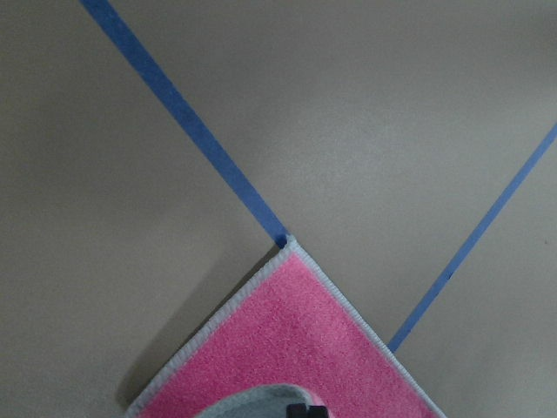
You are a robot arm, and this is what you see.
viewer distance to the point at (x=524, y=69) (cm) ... 32.2
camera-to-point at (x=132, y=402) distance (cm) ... 20.8
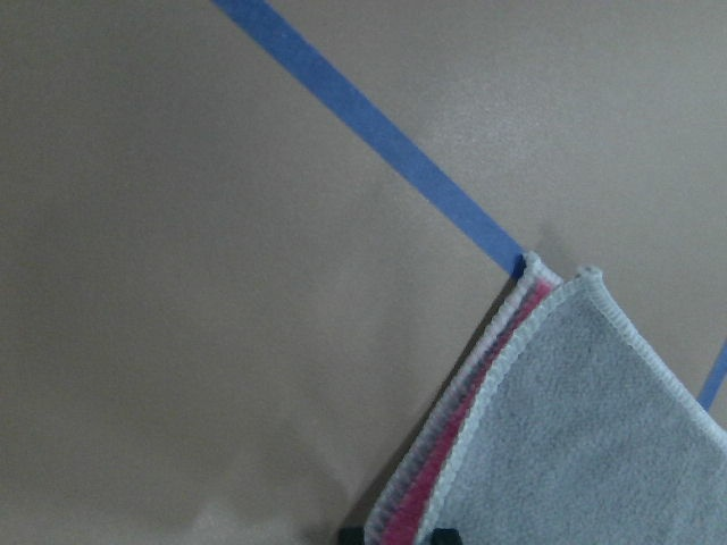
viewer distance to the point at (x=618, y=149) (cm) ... 19.7
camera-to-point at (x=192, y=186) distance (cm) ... 13.8
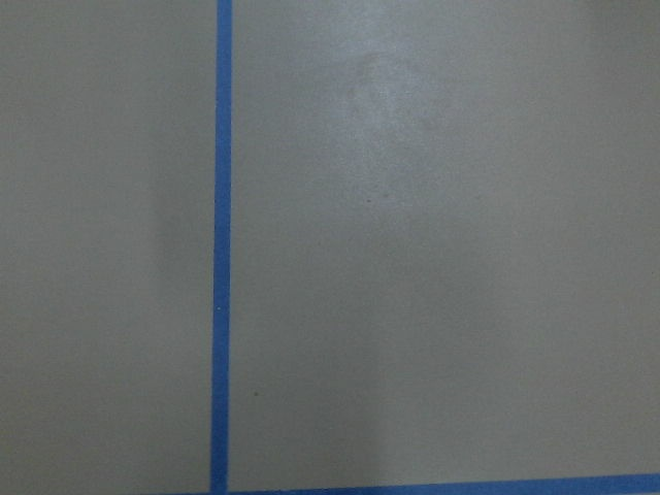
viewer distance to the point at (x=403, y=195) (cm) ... 30.2
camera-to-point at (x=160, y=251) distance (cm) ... 30.1
